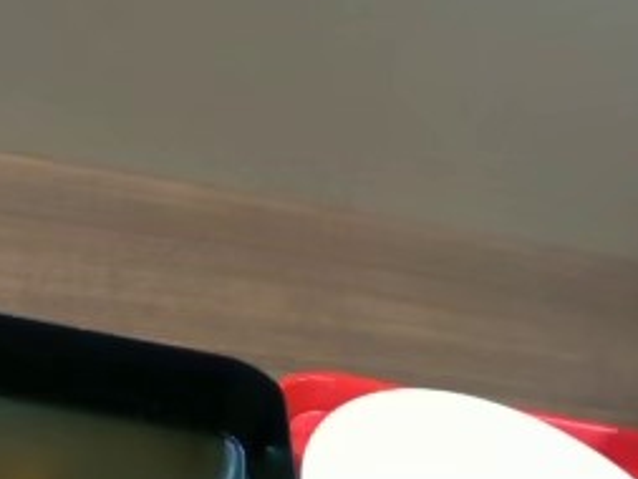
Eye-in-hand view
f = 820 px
Does the point at (379, 119) lie beyond 140 cm of the camera?
A. Yes B. No
B
Compare the point at (177, 447) with the point at (447, 205): which one is closer to the camera?
A. the point at (177, 447) B. the point at (447, 205)
A
How distant is the point at (629, 54) from the point at (447, 205)?
A. 3 cm B. 5 cm C. 9 cm D. 18 cm
D
